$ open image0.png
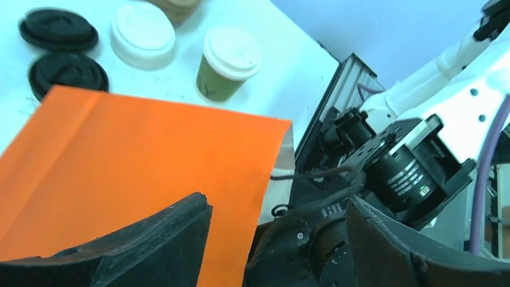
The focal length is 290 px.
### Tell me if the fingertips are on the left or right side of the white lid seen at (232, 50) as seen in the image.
right

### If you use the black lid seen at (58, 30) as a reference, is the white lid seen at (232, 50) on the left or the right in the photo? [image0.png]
right

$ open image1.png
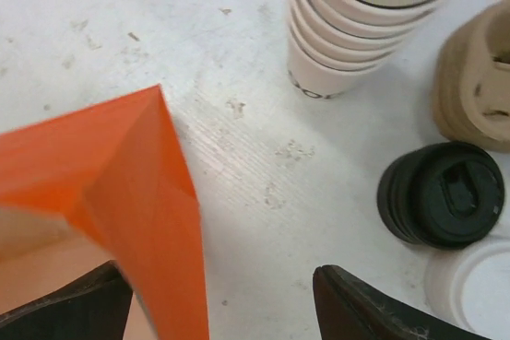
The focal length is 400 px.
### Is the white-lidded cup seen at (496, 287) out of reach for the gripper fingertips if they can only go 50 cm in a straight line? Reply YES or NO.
NO

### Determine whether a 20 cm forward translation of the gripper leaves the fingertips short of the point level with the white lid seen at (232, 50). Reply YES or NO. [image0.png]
YES

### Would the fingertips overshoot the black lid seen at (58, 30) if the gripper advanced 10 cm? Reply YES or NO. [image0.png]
NO

